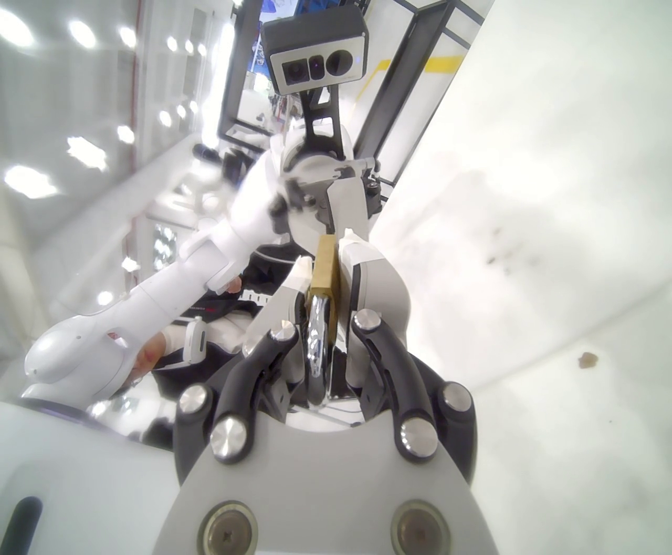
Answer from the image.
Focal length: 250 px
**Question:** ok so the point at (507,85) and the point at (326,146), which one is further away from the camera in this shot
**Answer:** point at (507,85)

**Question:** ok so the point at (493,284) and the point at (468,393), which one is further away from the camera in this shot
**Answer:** point at (493,284)

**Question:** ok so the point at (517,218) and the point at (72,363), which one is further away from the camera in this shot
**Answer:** point at (72,363)

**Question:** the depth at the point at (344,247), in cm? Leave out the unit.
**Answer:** 11.1

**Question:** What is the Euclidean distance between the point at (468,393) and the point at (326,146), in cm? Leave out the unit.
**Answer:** 24.6

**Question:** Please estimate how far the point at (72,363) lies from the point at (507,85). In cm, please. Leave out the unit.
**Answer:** 69.3

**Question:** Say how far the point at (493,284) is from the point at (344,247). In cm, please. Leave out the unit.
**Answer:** 23.4

